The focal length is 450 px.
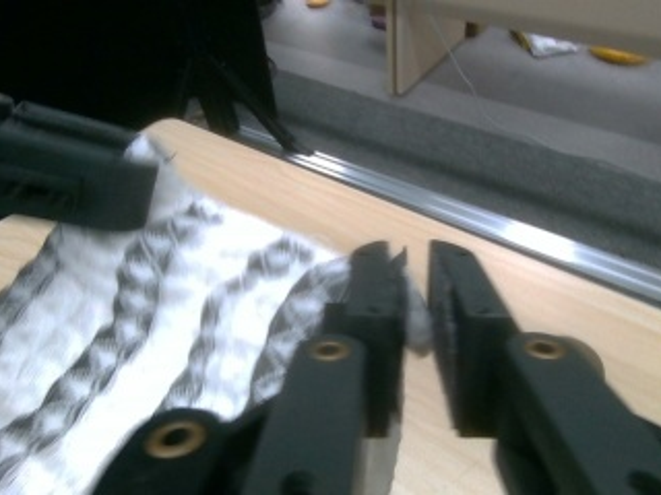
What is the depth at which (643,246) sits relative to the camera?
1.14 meters

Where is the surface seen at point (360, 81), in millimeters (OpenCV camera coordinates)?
(125, -679, 1828)

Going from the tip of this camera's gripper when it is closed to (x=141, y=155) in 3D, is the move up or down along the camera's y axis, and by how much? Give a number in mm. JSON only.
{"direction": "up", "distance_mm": 35}

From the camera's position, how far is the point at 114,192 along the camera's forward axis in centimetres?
13.8

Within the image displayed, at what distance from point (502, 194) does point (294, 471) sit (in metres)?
1.39

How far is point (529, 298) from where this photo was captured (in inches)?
14.13

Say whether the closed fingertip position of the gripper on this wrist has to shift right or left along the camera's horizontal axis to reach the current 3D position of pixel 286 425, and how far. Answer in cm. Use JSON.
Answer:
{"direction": "left", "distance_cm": 2.3}

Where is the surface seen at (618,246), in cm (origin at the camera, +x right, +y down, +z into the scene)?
(77.9, -0.3, 114.9)

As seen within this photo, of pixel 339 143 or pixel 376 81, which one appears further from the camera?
pixel 376 81

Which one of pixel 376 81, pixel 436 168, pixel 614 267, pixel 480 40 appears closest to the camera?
pixel 614 267

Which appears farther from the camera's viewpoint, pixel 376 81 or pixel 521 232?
pixel 376 81

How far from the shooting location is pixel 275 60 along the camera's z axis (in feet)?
6.67

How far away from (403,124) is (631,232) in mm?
819

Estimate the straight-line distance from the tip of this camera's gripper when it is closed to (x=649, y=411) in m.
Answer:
0.29

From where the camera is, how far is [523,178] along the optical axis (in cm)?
135.4

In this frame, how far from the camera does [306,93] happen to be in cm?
182.4

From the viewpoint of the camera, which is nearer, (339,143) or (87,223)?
(87,223)

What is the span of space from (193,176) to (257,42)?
909 mm

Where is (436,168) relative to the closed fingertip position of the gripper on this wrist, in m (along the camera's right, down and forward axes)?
(0.330, -0.266, 1.330)

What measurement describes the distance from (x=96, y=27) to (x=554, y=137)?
4.499 feet

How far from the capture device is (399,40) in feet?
5.07

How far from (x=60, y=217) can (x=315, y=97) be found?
5.791 feet

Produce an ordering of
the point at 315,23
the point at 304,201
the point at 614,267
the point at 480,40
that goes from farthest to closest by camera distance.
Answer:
the point at 315,23 → the point at 480,40 → the point at 614,267 → the point at 304,201

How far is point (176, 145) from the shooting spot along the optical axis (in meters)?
0.56

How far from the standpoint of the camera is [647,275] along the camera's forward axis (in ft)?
3.48

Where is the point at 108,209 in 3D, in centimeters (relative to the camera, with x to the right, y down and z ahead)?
(-6.6, -1.1, 13.9)

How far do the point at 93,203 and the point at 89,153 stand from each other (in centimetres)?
1.4
